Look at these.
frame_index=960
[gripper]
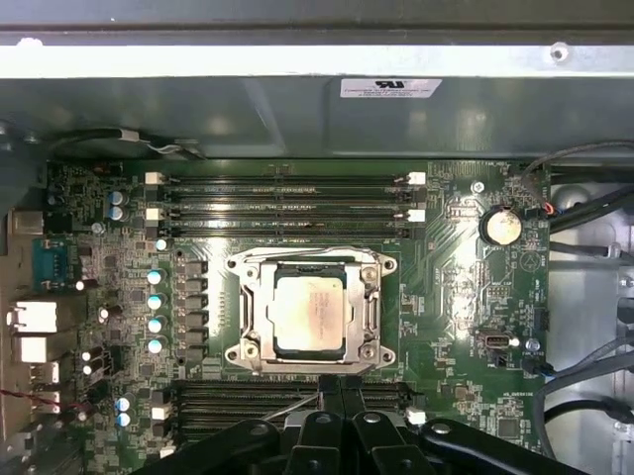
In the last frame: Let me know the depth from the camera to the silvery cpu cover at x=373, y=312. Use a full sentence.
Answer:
The image puts the silvery cpu cover at x=373, y=312 at a depth of 22.9 cm.
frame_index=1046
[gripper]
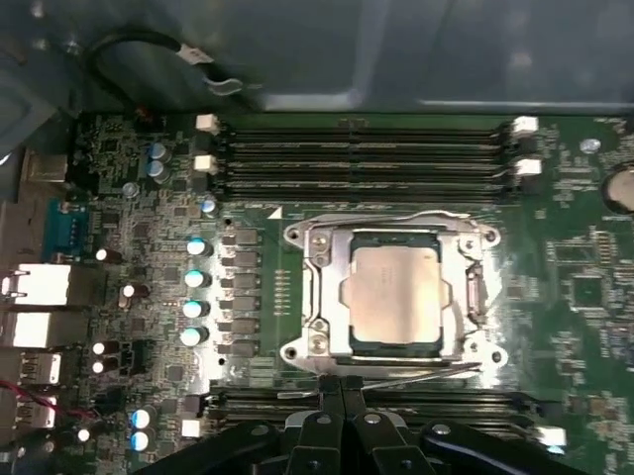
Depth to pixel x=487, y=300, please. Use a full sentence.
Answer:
Pixel x=487, y=300 lies at roughly 18.2 cm from the camera.
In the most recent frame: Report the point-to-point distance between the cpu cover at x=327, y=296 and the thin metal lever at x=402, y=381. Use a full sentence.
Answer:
The cpu cover at x=327, y=296 and the thin metal lever at x=402, y=381 are 5.1 cm apart.
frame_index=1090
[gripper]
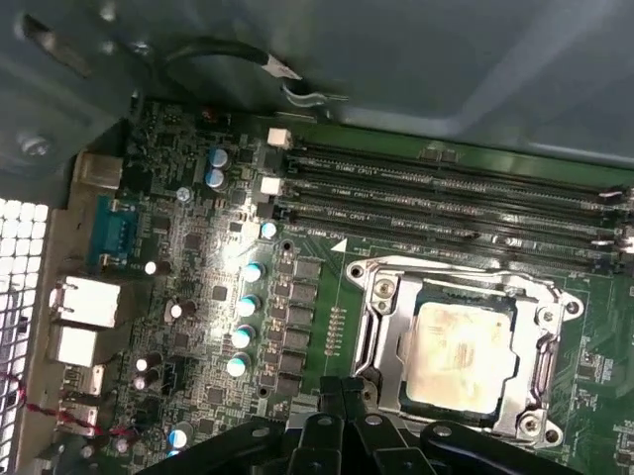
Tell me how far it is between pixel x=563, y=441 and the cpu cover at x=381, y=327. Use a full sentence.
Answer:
Pixel x=563, y=441 and the cpu cover at x=381, y=327 are 9.4 cm apart.
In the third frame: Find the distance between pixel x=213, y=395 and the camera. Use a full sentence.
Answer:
As far as I can tell, pixel x=213, y=395 is 17.5 cm from the camera.
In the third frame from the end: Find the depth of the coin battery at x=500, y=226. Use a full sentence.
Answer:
The range from the camera to the coin battery at x=500, y=226 is 22.7 cm.
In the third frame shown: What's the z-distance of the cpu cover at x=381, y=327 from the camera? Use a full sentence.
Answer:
The range from the camera to the cpu cover at x=381, y=327 is 16.7 cm.
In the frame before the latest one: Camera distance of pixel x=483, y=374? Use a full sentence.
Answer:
In camera coordinates, pixel x=483, y=374 has a depth of 17.7 cm.
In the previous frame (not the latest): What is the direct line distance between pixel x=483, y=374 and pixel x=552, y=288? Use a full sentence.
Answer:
The actual distance between pixel x=483, y=374 and pixel x=552, y=288 is close to 5.2 cm.
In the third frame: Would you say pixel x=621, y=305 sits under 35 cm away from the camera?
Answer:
Yes.
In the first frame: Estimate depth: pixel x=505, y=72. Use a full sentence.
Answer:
Pixel x=505, y=72 is at a depth of 8.5 cm.
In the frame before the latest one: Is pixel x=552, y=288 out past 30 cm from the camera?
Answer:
No.
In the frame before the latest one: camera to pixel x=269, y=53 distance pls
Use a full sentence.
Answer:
The camera's distance to pixel x=269, y=53 comes out to 16.0 cm.
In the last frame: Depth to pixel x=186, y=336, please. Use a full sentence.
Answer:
Looking through the camera, pixel x=186, y=336 is about 17.6 cm away.
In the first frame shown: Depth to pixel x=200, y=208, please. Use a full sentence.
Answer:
The estimated depth of pixel x=200, y=208 from the camera is 23.4 cm.
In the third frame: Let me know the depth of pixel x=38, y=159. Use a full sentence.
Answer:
Relative to the camera, pixel x=38, y=159 sits at a depth of 11.6 cm.
